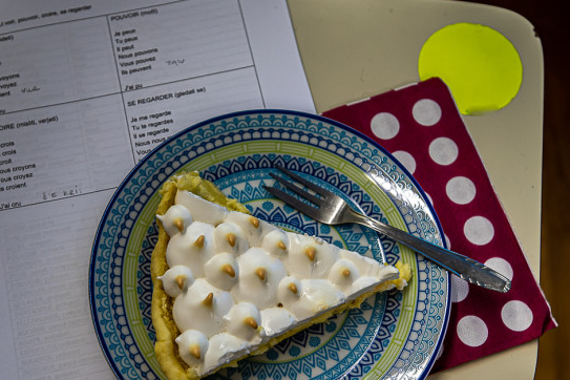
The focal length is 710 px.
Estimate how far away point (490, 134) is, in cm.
42.7
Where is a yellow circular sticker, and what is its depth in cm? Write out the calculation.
Position in the image: (473, 66)
Edge pixels: (427, 40), (516, 91)
Span in the image = sqrt((516 - 427)^2 + (91 - 40)^2) = 103 px
Physical span: about 6.3 cm
Distance = focal length * physical span / span in the image = 710 * 6.3 / 103 = 43.4 cm
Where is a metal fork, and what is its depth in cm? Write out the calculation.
Position in the image: (346, 214)
Edge pixels: (271, 174), (510, 286)
Span in the image = sqrt((510 - 271)^2 + (286 - 174)^2) = 264 px
Physical span: about 14.7 cm
Distance = focal length * physical span / span in the image = 710 * 14.7 / 264 = 39.5 cm
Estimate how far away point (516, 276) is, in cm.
40.2
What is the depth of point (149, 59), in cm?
44.2
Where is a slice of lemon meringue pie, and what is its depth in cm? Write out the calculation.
Position in the image: (241, 281)
Edge pixels: (153, 281), (405, 281)
Span in the image = 405 - 153 = 252 px
Physical span: about 13.4 cm
Distance = focal length * physical span / span in the image = 710 * 13.4 / 252 = 37.8 cm
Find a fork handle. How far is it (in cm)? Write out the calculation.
Position in the image: (441, 256)
Edge pixels: (349, 214), (508, 288)
Span in the image = sqrt((508 - 349)^2 + (288 - 214)^2) = 175 px
Physical span: about 9.6 cm
Distance = focal length * physical span / span in the image = 710 * 9.6 / 175 = 38.9 cm
